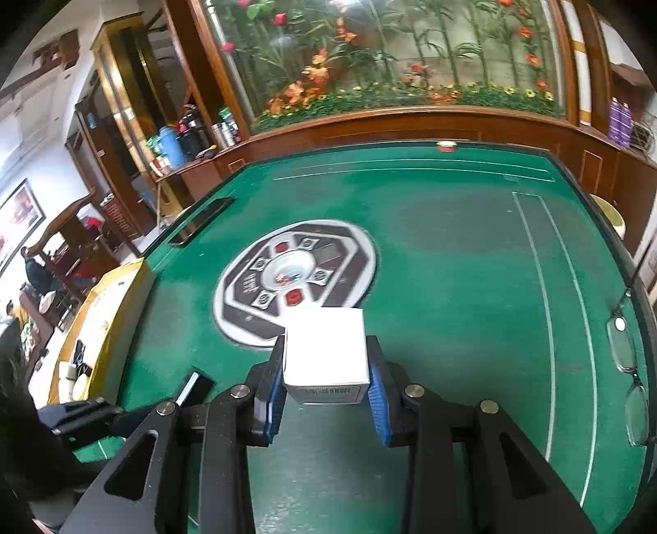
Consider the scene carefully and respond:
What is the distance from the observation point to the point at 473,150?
1.287 ft

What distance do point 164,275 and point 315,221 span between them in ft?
0.881

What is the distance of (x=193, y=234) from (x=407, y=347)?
416 mm

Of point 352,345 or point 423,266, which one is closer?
point 352,345

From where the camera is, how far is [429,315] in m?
0.188

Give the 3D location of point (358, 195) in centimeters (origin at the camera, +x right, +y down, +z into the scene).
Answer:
(4.6, -11.9, 35.7)

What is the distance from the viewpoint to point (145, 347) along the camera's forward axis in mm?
250

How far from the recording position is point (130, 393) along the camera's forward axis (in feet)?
0.661

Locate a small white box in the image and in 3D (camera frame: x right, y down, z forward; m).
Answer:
(325, 349), at (-0.001, 0.029, 0.097)

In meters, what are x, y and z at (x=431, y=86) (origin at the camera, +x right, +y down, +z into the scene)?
(0.466, -0.849, 0.823)

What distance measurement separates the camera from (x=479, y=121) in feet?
2.550

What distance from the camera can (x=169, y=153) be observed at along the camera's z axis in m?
1.430

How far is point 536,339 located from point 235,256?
35.3 cm

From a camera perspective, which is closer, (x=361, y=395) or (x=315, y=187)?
(x=361, y=395)

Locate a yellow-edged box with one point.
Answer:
(111, 312)

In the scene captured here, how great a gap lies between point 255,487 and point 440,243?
27.2 cm

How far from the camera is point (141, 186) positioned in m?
2.767

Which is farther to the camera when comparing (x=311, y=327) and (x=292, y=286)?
(x=292, y=286)

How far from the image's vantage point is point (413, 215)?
0.943 ft
